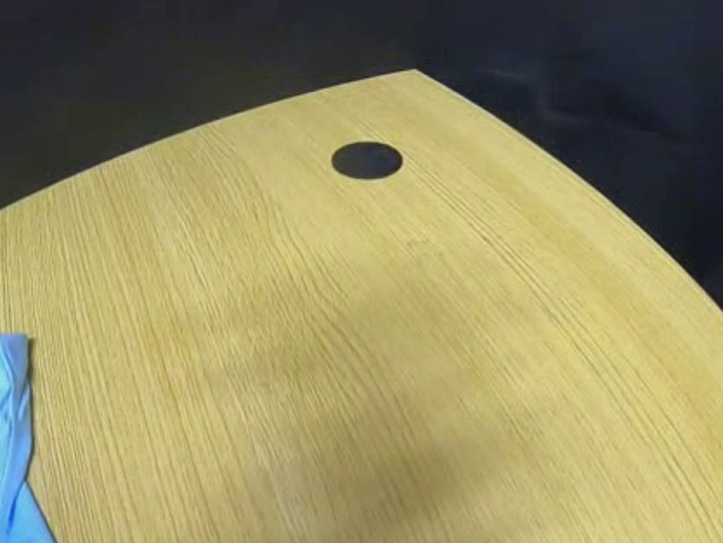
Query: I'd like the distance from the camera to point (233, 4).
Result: 38.6 cm
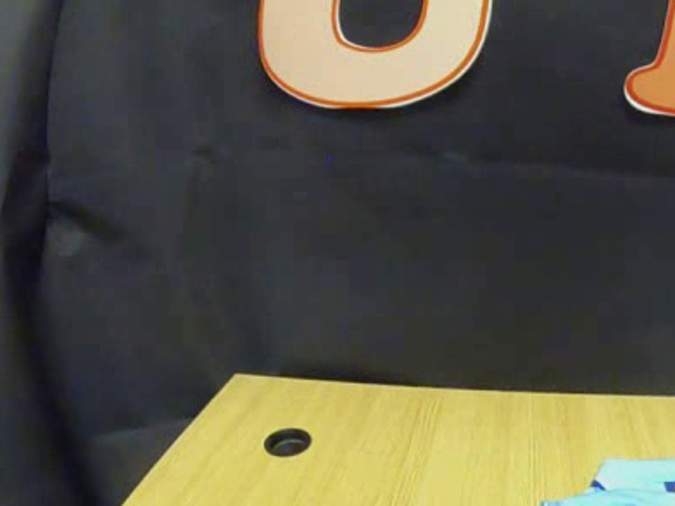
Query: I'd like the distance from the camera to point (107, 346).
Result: 75.5 cm
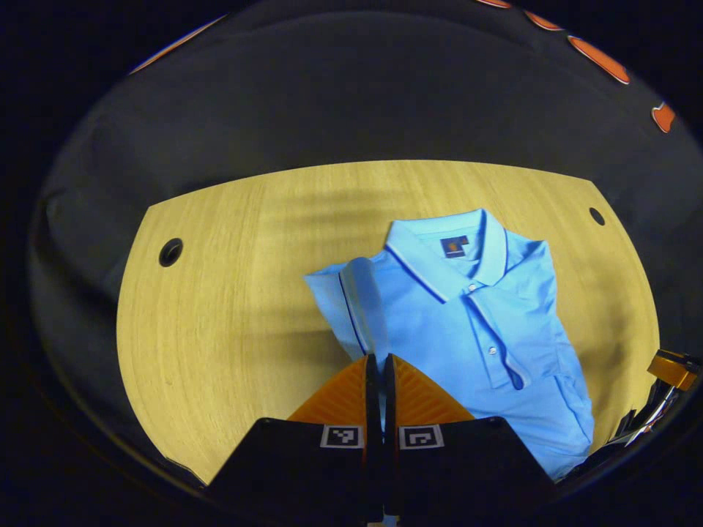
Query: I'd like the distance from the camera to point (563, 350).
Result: 19.7 cm
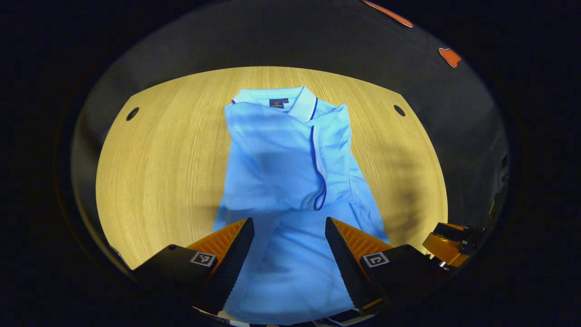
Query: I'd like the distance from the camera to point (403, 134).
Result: 32.6 cm
